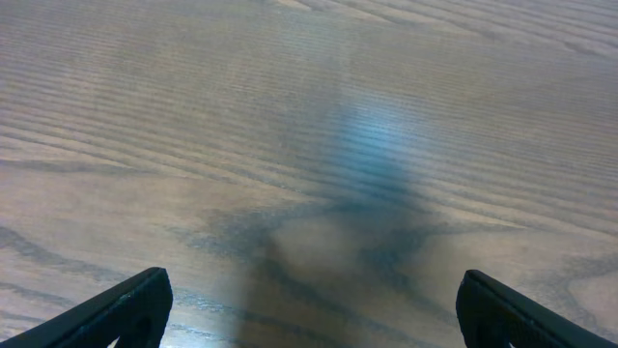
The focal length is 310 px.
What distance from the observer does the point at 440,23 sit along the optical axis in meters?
0.289

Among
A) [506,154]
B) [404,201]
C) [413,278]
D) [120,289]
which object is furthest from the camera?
[506,154]

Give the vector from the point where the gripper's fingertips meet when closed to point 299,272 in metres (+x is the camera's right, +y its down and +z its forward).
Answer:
(-0.006, 0.025, 0.093)

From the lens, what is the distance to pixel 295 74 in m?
0.252

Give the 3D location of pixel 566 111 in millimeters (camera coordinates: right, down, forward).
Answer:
(210, -52, 256)

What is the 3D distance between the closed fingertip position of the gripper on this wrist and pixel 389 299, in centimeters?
10.9

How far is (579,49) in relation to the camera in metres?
0.287

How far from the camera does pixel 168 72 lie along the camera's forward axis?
244 millimetres

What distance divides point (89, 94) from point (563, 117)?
371 millimetres

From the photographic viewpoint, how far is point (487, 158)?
232 millimetres

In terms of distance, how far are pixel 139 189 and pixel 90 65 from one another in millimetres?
119

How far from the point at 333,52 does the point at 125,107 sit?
168 mm

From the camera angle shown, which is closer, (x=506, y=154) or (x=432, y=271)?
(x=432, y=271)

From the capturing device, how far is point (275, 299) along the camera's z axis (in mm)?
181

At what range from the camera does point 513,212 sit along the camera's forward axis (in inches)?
8.45

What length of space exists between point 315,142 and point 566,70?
24.0 cm

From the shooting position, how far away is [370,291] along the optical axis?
0.611ft

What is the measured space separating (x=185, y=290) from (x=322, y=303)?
79 millimetres

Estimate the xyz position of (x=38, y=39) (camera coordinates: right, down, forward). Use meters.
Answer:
(-0.220, -0.109, 0.250)

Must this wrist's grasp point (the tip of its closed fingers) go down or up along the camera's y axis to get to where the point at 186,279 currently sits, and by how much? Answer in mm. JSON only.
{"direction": "down", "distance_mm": 27}

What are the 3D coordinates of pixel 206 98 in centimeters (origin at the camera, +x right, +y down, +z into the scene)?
(-8.0, -5.8, 23.6)

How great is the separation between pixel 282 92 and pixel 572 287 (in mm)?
235

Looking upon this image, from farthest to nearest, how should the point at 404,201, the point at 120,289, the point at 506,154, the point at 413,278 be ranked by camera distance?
the point at 506,154
the point at 404,201
the point at 413,278
the point at 120,289

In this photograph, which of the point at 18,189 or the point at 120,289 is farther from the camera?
the point at 18,189

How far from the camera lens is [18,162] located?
20.5 cm

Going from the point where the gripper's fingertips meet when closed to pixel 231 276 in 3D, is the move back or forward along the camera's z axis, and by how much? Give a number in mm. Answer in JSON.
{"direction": "forward", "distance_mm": 89}
